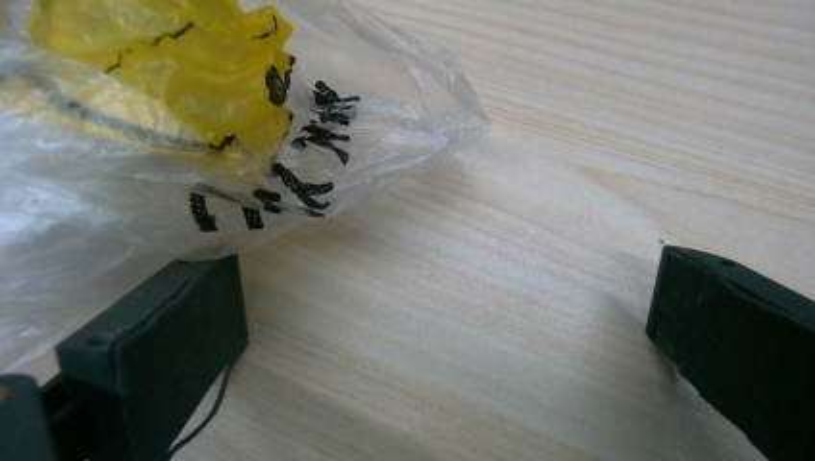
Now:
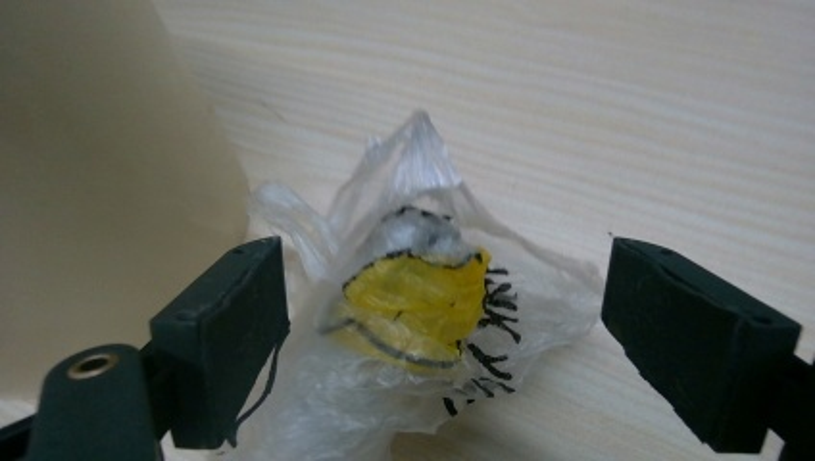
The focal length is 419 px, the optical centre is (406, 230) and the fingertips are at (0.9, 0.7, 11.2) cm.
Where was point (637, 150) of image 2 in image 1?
out of view
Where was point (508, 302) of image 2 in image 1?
[338, 115]
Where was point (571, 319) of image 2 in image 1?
[436, 157]
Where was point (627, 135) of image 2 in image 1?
out of view
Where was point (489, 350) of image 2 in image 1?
[304, 175]
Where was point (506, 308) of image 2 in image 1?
[333, 122]
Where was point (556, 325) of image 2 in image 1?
[411, 158]
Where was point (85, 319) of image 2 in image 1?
out of view
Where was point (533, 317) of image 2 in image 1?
[373, 139]
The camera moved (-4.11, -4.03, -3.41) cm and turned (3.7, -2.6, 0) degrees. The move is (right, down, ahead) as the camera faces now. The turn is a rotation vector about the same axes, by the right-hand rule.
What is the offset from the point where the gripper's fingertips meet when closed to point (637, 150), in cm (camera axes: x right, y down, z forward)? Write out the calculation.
Match in image 1: out of view, so can't triangulate
Depth ~ 19.1 cm
Right of the camera = (x - centre x) * depth / focal length = (637 - 406) * 19.1 / 419 = 10.5 cm
Down from the camera = (y - centre y) * depth / focal length = (150 - 230) * 19.1 / 419 = -3.6 cm
From the fingertips = (right, down, depth) - fingertips = (10.5, -3.6, 19.1) - (0.9, 0.7, 11.2) = (9.6, -4.3, 7.9) cm
Is that point where the fingertips would close? no
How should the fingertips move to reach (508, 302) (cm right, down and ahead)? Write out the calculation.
Match in image 1: (338, 115)
Lens distortion: small
Without the rotation = (338, 115) rotated by (-3.7, 2.6, 0) degrees = (358, 144)
Parallax in y = 144 - 302 = -158 px
Pixels from centre = 144 - 230 = -86 px
Depth = (focal length * move down - pixels from centre * move ahead) / parallax = (419 * (-4.03) - (-86) * (-3.41)) / (-158) = (-1688.57 - 293.26) / (-158) = -1981.83 / (-158) = 12.5 cm
Right of the camera = (x - centre x) * depth / focal length = (508 - 406) * 12.5 / 419 = 3.0 cm
Down from the camera = (y - centre y) * depth / focal length = (302 - 230) * 12.5 / 419 = 2.1 cm
From the fingertips = (right, down, depth) - fingertips = (3.0, 2.1, 12.5) - (0.9, 0.7, 11.2) = (2.1, 1.4, 1.3) cm
Is that point where the fingertips would close? no
